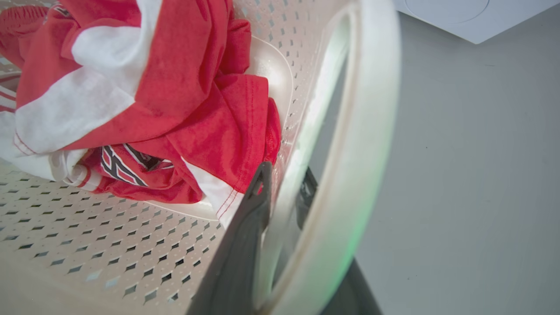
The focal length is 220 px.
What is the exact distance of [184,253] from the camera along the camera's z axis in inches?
7.23

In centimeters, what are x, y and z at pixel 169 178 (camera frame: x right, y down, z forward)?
(-10.0, 2.0, 20.0)

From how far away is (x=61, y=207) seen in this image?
17.6 cm

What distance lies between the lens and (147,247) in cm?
17.6

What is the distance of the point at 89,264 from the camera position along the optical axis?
0.148m

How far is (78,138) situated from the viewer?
16.5 cm

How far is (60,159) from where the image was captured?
0.175 m

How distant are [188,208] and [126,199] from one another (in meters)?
0.059

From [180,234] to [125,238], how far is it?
4.3 cm

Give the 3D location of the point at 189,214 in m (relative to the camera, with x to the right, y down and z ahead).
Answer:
(-0.091, 0.059, 0.222)

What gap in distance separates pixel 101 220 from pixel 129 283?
69mm

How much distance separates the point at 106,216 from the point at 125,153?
0.196 ft

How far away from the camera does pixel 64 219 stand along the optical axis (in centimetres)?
17.0

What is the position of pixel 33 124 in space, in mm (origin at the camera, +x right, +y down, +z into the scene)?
(-179, -23, 151)

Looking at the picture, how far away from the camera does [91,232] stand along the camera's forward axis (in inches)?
6.69

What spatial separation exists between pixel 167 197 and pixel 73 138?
0.289 feet

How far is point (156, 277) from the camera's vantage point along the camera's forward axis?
0.159 metres
